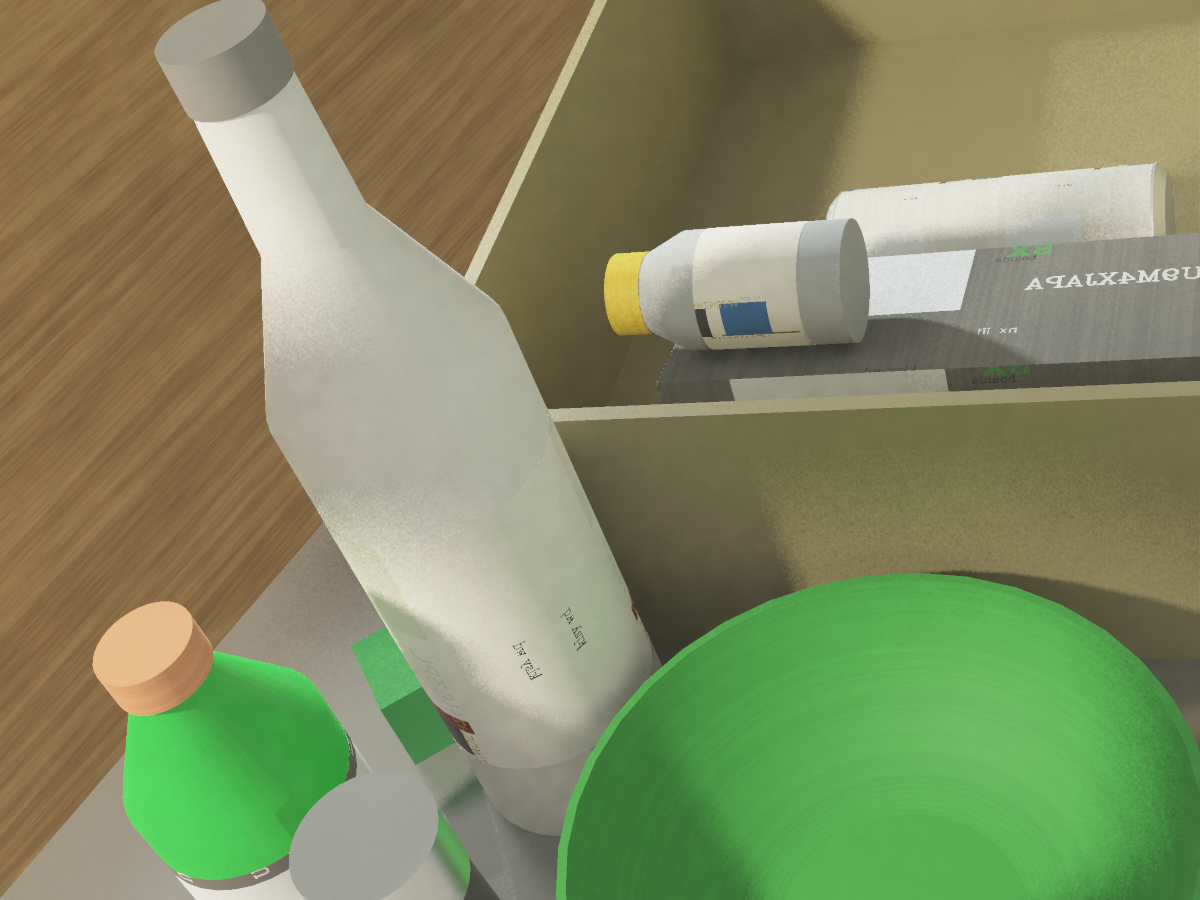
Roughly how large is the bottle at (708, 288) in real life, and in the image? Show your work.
Physical size ≈ 9.4 cm
Edge pixels: (604, 295), (869, 279)
Size in the image = √((869 − 604)² + (295 − 279)²) = 265 px
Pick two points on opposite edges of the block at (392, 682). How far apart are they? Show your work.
Physical size ≈ 5.0 cm
Edge pixels: (365, 638), (435, 753)
Size in the image = √((435 − 365)² + (753 − 638)²) = 135 px
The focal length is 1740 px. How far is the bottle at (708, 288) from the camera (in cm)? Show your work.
Distance from the camera = focal length × physical size / size in the image = 1740 × 9.4 / 265 = 61.7 cm
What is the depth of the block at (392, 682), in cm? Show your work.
Distance from the camera = focal length × physical size / size in the image = 1740 × 5.0 / 135 = 64.4 cm
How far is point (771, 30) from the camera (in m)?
0.906
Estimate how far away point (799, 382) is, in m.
0.607
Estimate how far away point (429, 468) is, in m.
0.485
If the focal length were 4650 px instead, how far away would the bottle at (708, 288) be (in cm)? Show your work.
Distance from the camera = focal length × physical size / size in the image = 4650 × 9.4 / 265 = 164.9 cm
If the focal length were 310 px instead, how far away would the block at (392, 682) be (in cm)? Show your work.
Distance from the camera = focal length × physical size / size in the image = 310 × 5.0 / 135 = 11.5 cm
